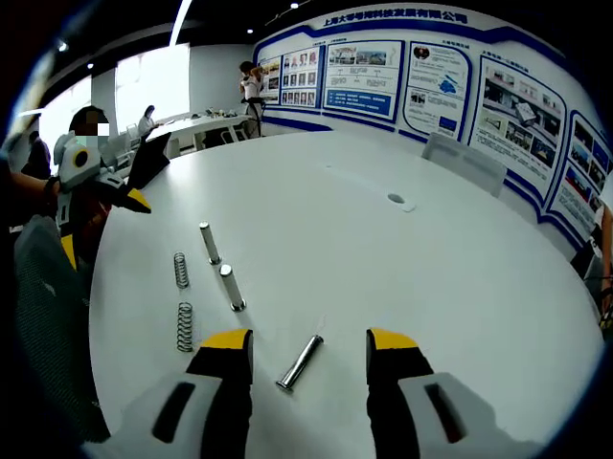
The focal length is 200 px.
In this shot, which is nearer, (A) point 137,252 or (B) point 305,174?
(A) point 137,252

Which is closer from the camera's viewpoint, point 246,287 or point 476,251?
point 246,287

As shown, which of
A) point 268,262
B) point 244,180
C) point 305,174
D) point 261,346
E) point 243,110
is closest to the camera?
point 261,346

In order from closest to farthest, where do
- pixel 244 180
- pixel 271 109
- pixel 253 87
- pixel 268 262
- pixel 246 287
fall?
pixel 246 287 → pixel 268 262 → pixel 244 180 → pixel 253 87 → pixel 271 109

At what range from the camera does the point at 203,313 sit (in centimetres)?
18.2

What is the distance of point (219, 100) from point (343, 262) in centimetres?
453.2

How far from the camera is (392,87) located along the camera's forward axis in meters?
1.599

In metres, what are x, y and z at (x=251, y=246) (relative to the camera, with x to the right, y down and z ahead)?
(-0.080, 0.015, 0.269)

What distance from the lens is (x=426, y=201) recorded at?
427 millimetres

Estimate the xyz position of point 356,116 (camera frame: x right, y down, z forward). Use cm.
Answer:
(57.4, -147.3, 213.3)

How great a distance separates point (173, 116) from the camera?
2.800m

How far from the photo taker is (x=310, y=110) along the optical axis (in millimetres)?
2642

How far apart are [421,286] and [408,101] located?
2.148 metres

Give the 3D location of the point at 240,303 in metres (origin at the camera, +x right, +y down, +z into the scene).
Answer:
(-0.070, 0.069, 0.188)

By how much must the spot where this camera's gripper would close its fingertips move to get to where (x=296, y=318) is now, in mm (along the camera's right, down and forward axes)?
(-18, 22, 65)

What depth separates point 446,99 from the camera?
1239 millimetres

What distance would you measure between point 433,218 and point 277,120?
3.717m

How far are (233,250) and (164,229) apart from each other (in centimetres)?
15.3

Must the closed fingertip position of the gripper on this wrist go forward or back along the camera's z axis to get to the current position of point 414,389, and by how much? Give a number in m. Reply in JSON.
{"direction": "back", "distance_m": 0.078}

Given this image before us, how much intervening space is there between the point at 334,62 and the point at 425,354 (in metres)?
2.964

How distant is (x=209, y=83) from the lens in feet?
9.358

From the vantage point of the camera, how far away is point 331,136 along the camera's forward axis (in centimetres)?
91.3

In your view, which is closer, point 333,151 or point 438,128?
point 333,151

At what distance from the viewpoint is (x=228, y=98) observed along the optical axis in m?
3.306

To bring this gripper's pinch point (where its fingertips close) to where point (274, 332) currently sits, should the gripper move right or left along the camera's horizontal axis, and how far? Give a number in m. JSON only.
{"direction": "left", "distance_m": 0.038}

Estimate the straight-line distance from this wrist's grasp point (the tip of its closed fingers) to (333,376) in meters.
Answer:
0.066

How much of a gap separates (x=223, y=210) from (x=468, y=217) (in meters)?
0.556
